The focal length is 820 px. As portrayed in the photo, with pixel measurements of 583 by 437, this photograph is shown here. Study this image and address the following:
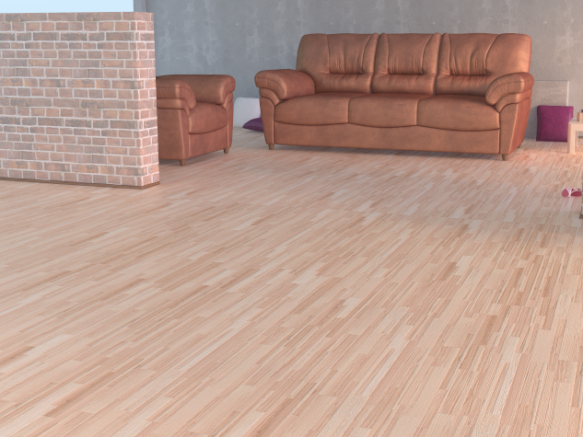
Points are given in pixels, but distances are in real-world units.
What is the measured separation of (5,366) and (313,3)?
6442mm

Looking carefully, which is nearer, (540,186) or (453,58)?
(540,186)

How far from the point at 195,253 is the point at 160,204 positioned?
3.66 ft

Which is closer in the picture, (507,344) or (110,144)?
(507,344)

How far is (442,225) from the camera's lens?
3.94 m

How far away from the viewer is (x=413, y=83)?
6.76m

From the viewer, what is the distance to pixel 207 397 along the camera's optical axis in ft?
6.88

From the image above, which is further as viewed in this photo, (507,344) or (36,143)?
(36,143)

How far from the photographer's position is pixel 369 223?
402 centimetres

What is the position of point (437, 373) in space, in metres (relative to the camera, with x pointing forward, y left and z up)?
(2.21, -0.39, -0.42)

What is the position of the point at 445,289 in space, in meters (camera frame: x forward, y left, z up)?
(2.94, -0.56, -0.26)

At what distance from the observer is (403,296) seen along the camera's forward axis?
286cm

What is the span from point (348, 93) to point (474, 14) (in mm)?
1703

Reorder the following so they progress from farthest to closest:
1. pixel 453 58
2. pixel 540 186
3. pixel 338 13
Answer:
1. pixel 338 13
2. pixel 453 58
3. pixel 540 186

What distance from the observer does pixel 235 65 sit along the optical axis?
8.62 m

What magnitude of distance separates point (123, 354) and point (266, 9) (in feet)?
21.3

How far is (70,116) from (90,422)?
3438 millimetres

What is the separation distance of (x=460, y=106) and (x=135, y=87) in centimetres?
248

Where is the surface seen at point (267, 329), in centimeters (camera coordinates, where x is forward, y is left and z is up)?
(257, 7, -34)

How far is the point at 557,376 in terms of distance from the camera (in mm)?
2161

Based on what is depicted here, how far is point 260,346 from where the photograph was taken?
2.43 meters

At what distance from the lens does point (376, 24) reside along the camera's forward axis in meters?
7.95

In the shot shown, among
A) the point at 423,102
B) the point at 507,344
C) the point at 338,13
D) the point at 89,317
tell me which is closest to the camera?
the point at 507,344
